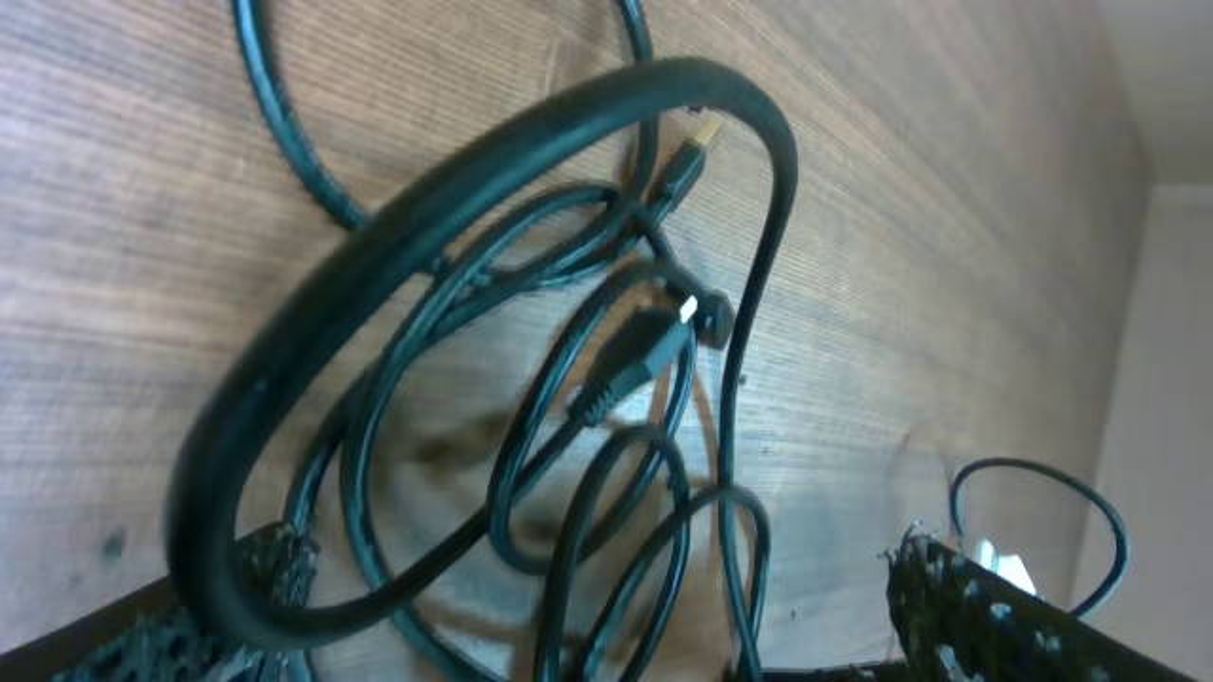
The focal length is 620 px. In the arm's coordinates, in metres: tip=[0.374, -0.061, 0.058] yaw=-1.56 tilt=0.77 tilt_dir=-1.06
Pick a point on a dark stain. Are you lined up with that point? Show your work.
Dark stain: pixel (116, 540)
Where the gripper would land if it went straight down: (407, 451)
Offset right in the picture ~ -0.057 m
Offset up in the picture ~ -0.006 m
Picture right, in the arm's axes = (cos(yaw), sin(yaw)) = (cos(-1.56), sin(-1.56)) = (0.011, -1.000)
Picture up, in the arm's axes = (-sin(yaw), cos(yaw)) = (1.000, 0.011)
Move = offset right * picture right + offset up * picture up = -0.057 * (0.011, -1.000) + (-0.006) * (1.000, 0.011) = (-0.007, 0.057) m
New position = tip + move = (0.374, -0.061) + (-0.007, 0.057) = (0.367, -0.004) m
Length of the move = sqrt((-0.007)**2 + 0.057**2) = 0.057 m
Lined up (within 0.02 m)? 0.057 >= 0.02, so no
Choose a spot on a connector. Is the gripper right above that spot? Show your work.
Connector: pixel (654, 334)
Where the gripper would land if it went straight down: (407, 451)
Offset right in the picture ~ 0.073 m
Offset up in the picture ~ 0.025 m
Picture right, in the arm's axes = (cos(yaw), sin(yaw)) = (cos(-1.56), sin(-1.56)) = (0.011, -1.000)
Picture up, in the arm's axes = (-sin(yaw), cos(yaw)) = (1.000, 0.011)
Move = offset right * picture right + offset up * picture up = 0.073 * (0.011, -1.000) + 0.025 * (1.000, 0.011) = (0.026, -0.073) m
New position = tip + move = (0.374, -0.061) + (0.026, -0.073) = (0.400, -0.134) m
Length of the move = sqrt(0.026**2 + (-0.073)**2) = 0.077 m
Lined up (within 0.02 m)? 0.077 >= 0.02, so no
